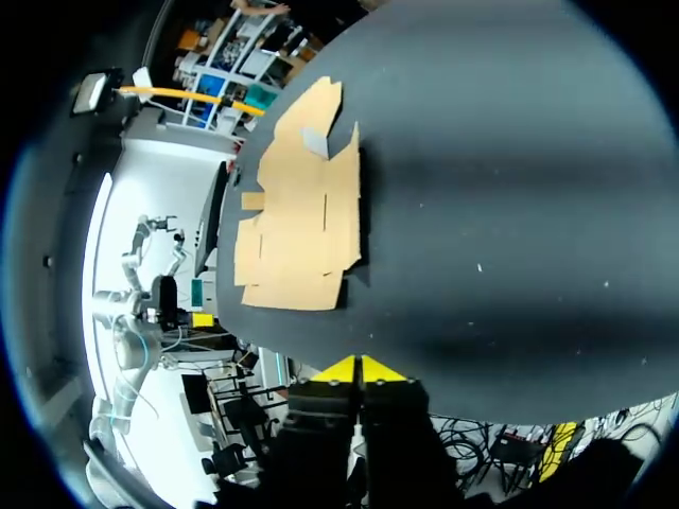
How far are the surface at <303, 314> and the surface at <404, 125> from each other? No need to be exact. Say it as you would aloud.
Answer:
two hundred thirty-three millimetres
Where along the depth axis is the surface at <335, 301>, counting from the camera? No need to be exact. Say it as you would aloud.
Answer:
two hundred seventeen millimetres
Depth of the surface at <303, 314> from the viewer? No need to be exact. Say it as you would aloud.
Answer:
two hundred fifty-nine millimetres
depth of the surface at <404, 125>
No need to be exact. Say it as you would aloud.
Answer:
one hundred sixty-nine millimetres
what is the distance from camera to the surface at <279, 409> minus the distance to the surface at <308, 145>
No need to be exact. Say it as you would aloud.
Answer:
one thousand seven hundred fifty-four millimetres
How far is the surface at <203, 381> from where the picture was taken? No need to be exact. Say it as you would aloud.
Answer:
one thousand four hundred thirty-five millimetres
